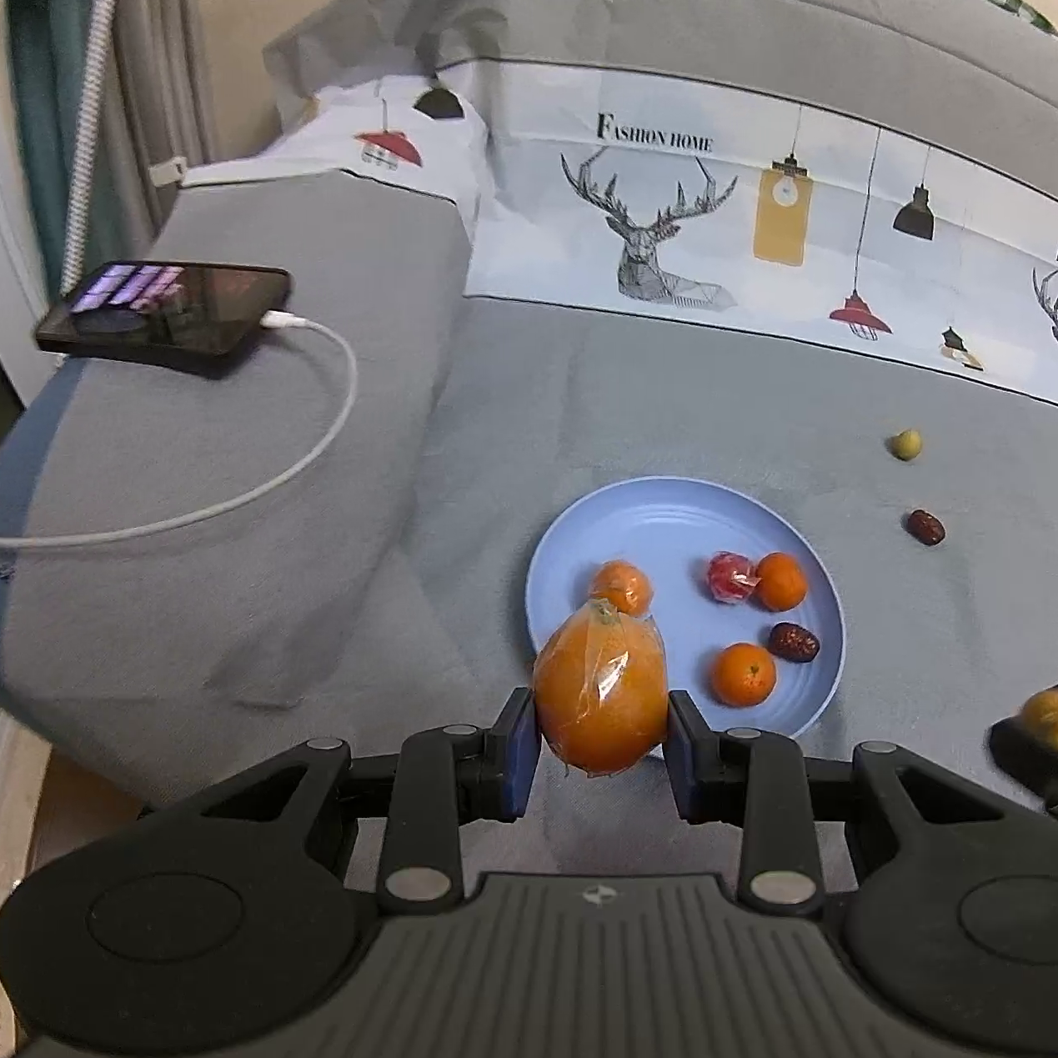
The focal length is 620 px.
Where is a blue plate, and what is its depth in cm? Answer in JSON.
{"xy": [666, 525], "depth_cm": 42.2}
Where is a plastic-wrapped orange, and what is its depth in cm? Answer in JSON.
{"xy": [602, 683], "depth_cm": 13.3}
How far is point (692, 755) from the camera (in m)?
0.109
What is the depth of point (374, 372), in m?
0.317
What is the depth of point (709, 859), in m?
0.307
